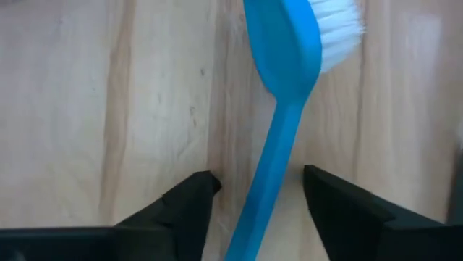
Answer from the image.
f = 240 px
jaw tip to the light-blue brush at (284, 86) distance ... 0.044 m
